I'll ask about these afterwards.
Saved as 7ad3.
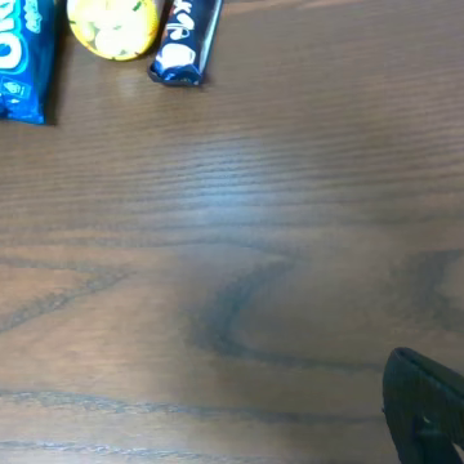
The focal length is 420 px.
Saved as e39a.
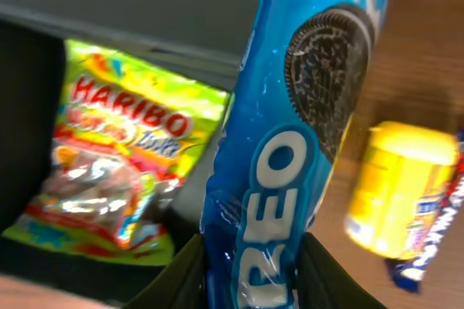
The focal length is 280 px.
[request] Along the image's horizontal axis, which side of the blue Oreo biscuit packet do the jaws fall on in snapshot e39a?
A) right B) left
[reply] B
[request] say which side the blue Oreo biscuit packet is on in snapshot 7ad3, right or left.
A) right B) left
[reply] B
